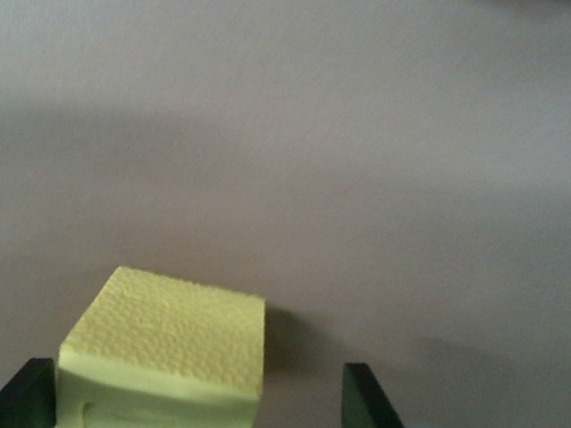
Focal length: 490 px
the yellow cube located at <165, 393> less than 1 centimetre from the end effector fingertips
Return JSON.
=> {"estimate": false}
